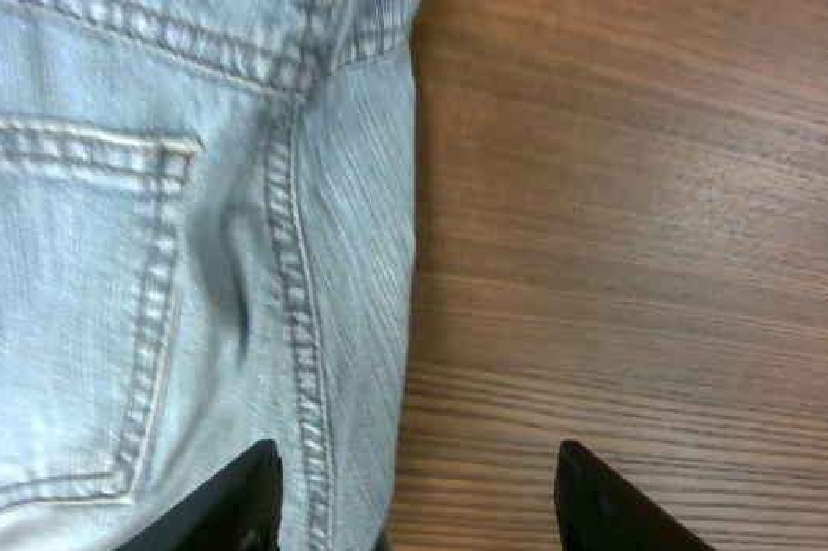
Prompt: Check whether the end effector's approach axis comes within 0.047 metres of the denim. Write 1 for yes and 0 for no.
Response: 0

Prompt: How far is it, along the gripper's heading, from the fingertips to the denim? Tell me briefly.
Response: It's 0.10 metres.

